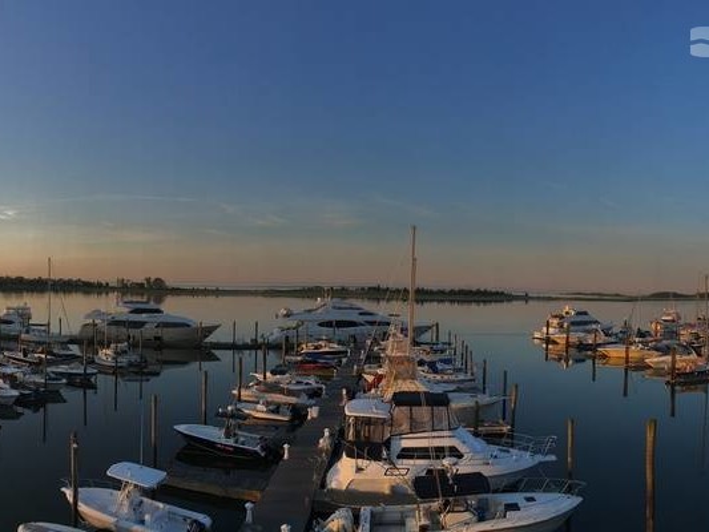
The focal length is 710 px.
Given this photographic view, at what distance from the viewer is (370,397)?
2565cm

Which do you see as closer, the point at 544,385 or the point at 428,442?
the point at 428,442

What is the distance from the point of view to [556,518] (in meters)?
17.3

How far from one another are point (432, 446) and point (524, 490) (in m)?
4.30

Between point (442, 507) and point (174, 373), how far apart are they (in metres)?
37.2

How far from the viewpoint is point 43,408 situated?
36.4m

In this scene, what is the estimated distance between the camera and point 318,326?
66889 millimetres

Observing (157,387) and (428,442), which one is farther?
(157,387)

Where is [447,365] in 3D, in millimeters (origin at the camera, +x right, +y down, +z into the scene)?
(6035, 6431, 46105)

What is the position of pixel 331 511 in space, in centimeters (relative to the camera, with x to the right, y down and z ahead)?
(-58, 633, 1842)

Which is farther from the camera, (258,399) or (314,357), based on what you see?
(314,357)

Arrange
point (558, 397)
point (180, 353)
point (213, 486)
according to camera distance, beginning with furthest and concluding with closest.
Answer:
point (180, 353), point (558, 397), point (213, 486)

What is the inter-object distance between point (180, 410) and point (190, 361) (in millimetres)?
21679

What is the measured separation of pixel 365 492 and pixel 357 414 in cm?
305

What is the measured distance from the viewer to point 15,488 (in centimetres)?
2284

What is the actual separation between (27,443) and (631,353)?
1849 inches

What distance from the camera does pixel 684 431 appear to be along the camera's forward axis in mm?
32856

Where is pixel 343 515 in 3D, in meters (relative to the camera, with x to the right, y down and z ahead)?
(-0.23, 5.60, 16.04)

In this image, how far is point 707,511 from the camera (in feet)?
69.2

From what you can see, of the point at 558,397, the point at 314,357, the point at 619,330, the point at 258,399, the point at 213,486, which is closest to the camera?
the point at 213,486

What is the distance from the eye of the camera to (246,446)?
24.5 meters

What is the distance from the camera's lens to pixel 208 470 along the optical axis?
23064 mm

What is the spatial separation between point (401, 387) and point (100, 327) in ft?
149
